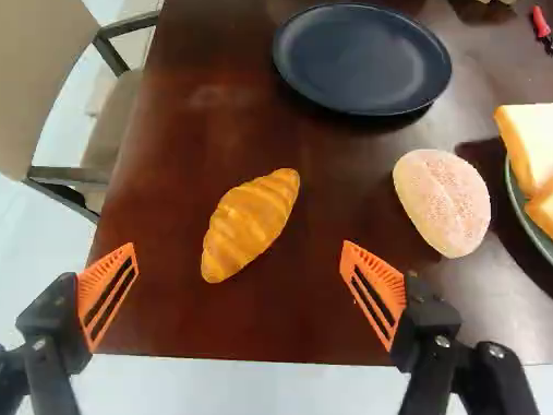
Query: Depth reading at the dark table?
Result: 14.6 inches
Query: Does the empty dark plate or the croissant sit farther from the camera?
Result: the empty dark plate
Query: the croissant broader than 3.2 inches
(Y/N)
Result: N
